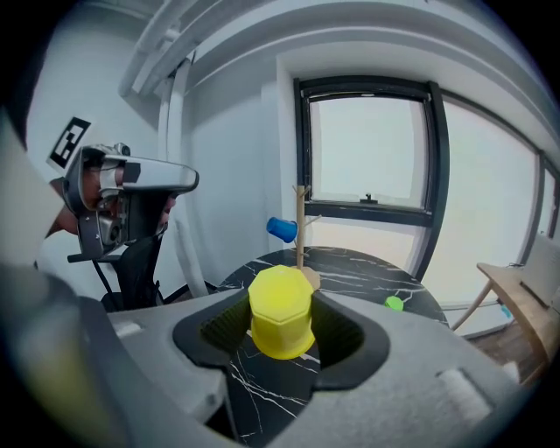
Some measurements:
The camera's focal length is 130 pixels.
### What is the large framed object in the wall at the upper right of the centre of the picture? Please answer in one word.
Window

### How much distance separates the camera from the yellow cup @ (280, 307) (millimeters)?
94 mm

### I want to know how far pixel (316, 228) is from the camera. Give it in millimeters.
971 mm

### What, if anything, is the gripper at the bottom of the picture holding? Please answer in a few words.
A yellow cup

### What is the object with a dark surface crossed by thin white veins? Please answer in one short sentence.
It is a table with a marble-patterned top.

